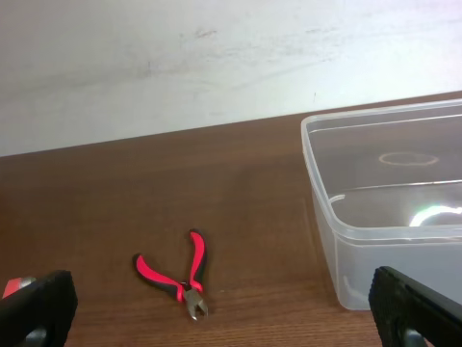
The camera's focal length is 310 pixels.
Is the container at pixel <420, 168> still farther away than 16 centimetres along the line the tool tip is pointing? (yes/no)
yes

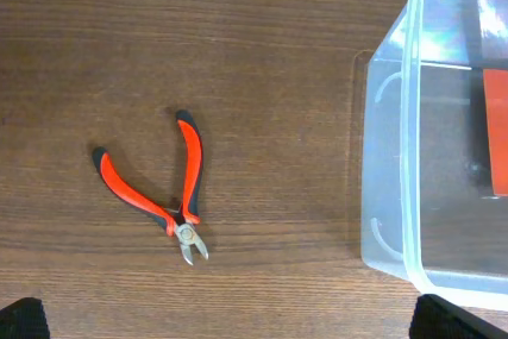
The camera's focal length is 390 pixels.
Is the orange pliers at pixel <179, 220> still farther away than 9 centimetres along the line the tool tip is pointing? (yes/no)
yes

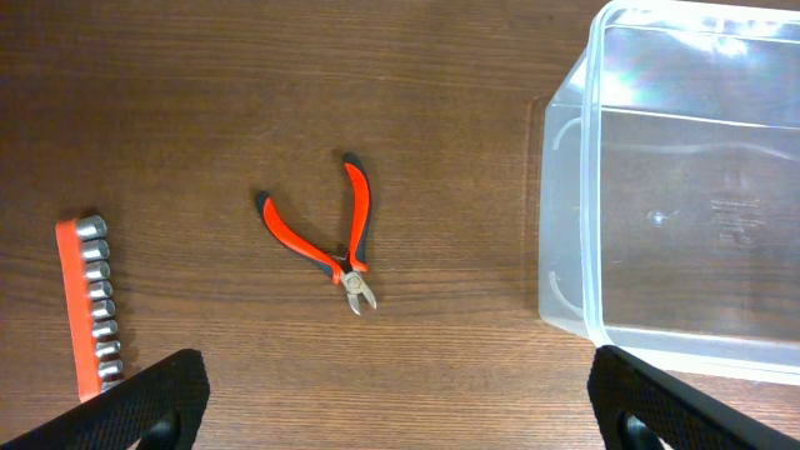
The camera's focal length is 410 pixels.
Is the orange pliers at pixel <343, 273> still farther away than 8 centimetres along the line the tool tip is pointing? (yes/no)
yes

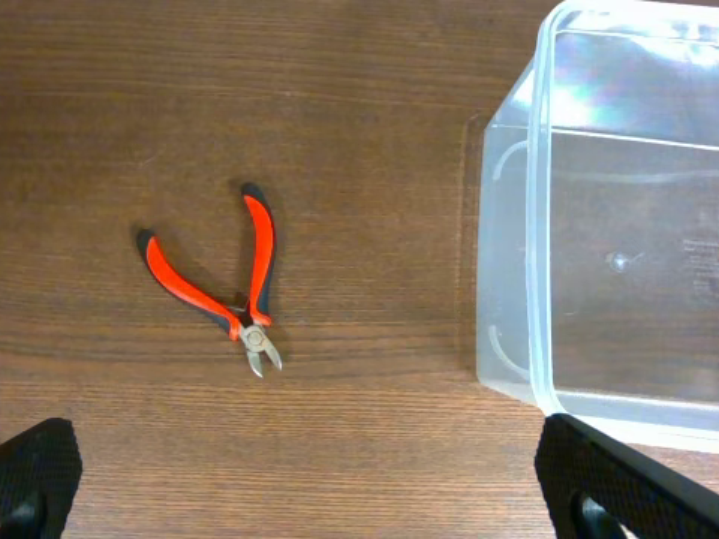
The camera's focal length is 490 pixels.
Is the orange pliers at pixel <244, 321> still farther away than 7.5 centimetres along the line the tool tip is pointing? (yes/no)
yes

